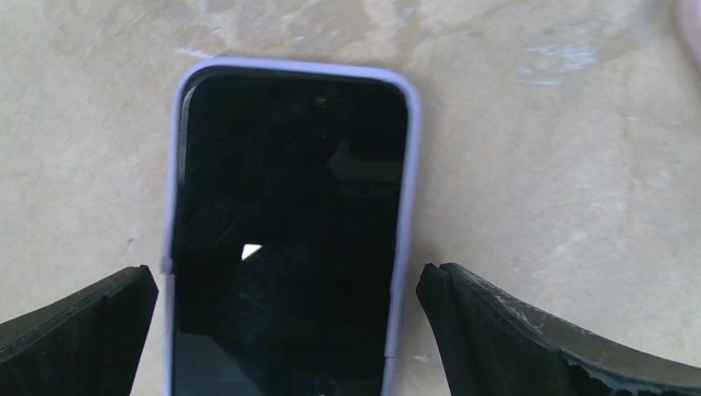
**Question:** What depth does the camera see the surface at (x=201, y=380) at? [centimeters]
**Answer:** 16.1

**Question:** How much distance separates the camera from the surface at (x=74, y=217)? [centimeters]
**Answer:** 15.9

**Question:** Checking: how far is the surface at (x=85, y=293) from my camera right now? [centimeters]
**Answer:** 11.0

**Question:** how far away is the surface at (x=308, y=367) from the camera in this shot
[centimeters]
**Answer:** 16.0

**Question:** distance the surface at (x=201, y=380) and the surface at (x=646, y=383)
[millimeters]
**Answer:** 141

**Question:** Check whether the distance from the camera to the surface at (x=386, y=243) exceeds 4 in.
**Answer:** Yes.

